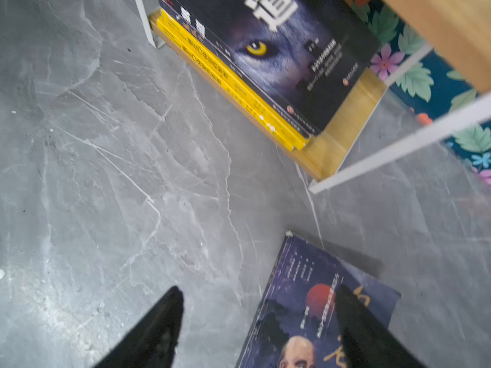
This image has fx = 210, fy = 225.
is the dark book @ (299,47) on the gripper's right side yep
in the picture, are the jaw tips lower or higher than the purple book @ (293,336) higher
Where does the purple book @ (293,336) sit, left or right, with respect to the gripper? right
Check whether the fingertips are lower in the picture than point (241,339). nope
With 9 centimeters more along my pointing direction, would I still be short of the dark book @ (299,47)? yep
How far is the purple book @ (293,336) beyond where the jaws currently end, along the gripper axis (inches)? 2.7 inches
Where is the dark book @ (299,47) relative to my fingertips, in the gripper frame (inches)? right 1.9 inches, up 4.1 inches, forward 7.7 inches
